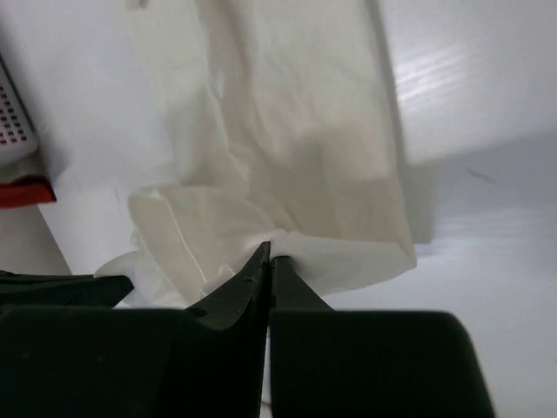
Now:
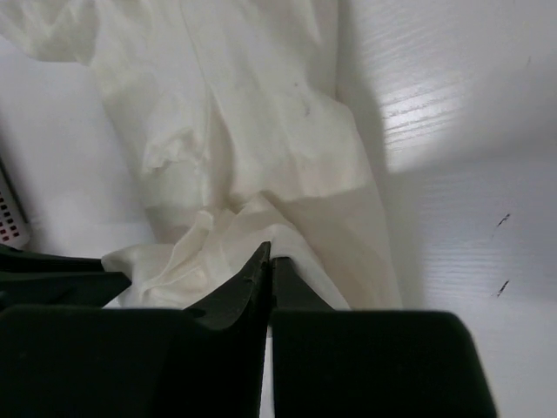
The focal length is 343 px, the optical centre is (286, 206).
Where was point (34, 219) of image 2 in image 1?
[39, 124]
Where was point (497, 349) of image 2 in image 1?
[473, 64]
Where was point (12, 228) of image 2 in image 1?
[20, 132]
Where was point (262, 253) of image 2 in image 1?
on the gripper
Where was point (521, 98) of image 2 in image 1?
out of view
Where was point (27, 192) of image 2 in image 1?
[32, 94]
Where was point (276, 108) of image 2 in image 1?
out of view
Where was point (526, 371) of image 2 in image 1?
[503, 77]
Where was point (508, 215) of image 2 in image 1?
out of view
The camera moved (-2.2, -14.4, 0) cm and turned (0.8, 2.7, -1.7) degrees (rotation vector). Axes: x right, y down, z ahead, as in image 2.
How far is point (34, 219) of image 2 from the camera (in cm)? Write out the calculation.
Match in image 1: (39, 124)
Lens distortion: small
Without the rotation = (39, 124) rotated by (-0.8, -2.7, 1.7) degrees = (17, 118)
Parallax in y = 118 − 219 = -101 px
Pixels from centre = 118 − 206 = -88 px
Depth = (focal length × move down − pixels from centre × move ahead) / parallax = (343 × (-14.4) − (-88) × 0) / (-101) = (-4939.2 − 0) / (-101) = -4939.2 / (-101) = 48.9 cm
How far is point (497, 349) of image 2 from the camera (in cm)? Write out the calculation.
Match in image 1: (473, 64)
Lens distortion: small
Without the rotation = (473, 64) rotated by (-0.8, -2.7, 1.7) degrees = (455, 78)
Parallax in y = 78 − 349 = -271 px
Pixels from centre = 78 − 206 = -128 px
Depth = (focal length × move down − pixels from centre × move ahead) / parallax = (343 × (-14.4) − (-128) × 0) / (-271) = (-4939.2 − 0) / (-271) = -4939.2 / (-271) = 18.2 cm
